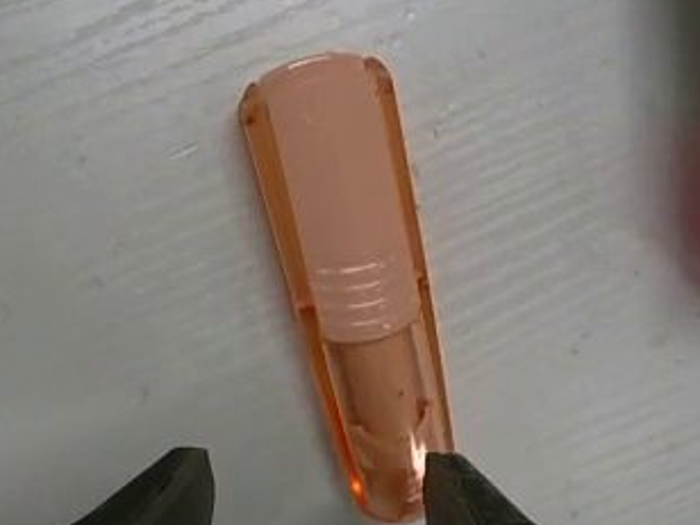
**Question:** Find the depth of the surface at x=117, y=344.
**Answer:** 16.0 centimetres.

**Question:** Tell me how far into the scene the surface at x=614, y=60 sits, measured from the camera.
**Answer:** 17.8 centimetres.

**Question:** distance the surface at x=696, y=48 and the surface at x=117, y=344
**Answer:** 12.6 centimetres.

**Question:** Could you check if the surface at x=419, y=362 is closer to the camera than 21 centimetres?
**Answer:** Yes.

